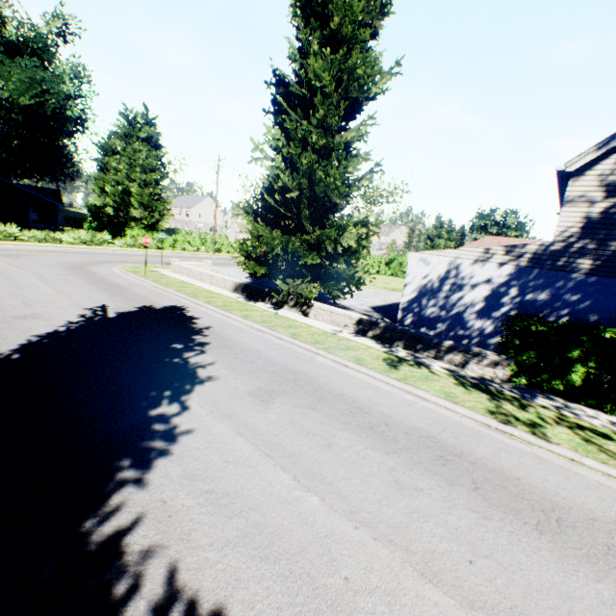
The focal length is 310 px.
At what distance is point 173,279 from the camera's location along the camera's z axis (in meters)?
18.6

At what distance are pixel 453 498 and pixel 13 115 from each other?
35636mm

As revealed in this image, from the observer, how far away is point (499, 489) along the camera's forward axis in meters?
4.92

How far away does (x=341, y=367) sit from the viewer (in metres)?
9.02

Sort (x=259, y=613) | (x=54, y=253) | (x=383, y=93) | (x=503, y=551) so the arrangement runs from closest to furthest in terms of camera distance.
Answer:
(x=259, y=613)
(x=503, y=551)
(x=383, y=93)
(x=54, y=253)

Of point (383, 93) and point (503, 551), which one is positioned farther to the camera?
point (383, 93)

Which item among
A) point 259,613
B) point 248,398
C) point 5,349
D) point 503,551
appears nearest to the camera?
point 259,613

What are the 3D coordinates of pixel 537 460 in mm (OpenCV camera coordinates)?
(4335, 2881, 5816)

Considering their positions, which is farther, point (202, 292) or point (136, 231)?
point (136, 231)

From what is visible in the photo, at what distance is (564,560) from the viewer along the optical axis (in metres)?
3.85

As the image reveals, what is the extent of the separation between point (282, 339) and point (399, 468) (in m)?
6.33

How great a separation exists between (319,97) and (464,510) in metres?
13.7

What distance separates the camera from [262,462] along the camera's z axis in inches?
190

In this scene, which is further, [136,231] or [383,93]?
[136,231]

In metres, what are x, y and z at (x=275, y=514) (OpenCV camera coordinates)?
(-0.41, 2.66, 3.96)

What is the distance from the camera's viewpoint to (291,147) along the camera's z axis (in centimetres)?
1282

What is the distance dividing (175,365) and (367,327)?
7.05 m

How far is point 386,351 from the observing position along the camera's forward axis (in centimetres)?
1052

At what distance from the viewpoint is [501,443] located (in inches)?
245

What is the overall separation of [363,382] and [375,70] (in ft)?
43.0

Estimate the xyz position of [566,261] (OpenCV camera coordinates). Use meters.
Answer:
(9.00, -1.63, 10.73)

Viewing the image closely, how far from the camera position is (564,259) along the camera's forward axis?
10.8 metres

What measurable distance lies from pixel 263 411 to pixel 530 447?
215 inches
